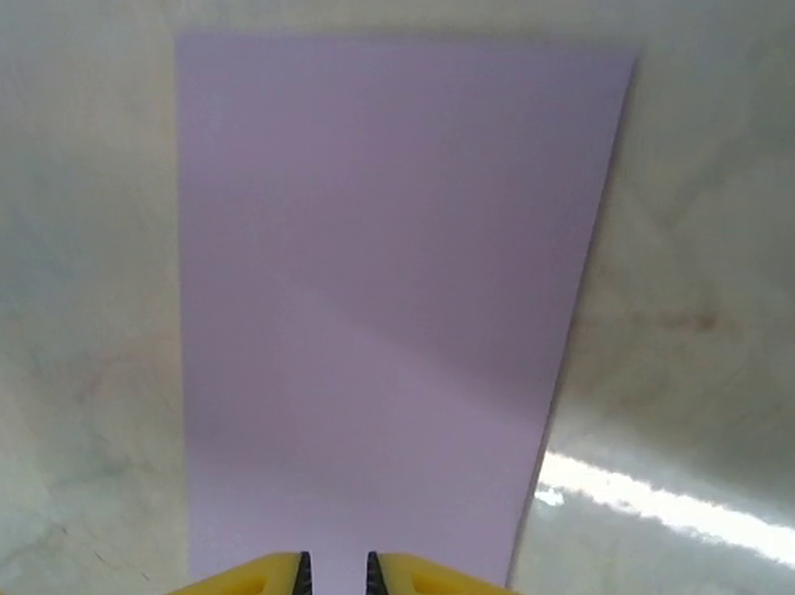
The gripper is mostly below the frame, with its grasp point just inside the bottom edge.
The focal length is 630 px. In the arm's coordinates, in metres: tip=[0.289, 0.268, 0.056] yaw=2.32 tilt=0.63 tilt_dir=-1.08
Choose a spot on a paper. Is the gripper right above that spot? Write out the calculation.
Paper: at (385, 280)
Going straight down, the gripper lands at: (467, 462)
Error right in the image ≈ -0.020 m
Error up in the image ≈ 0.036 m
Image right, in the arm's axes = (cos(yaw), sin(yaw)) = (cos(2.32), sin(2.32)) = (-0.681, 0.732)
Image up, in the arm's axes = (-sin(yaw), cos(yaw)) = (-0.732, -0.681)
Move = error right × image right + error up × image up = -0.020 × (-0.681, 0.732) + 0.036 × (-0.732, -0.681) = (-0.013, -0.039) m
New position = tip + move = (0.289, 0.268) + (-0.013, -0.039) = (0.276, 0.229) m
Length of the move = √((-0.013)² + (-0.039)²) = 0.041 m
Lined up (within 0.02 m)? 0.041 ≥ 0.02, so no
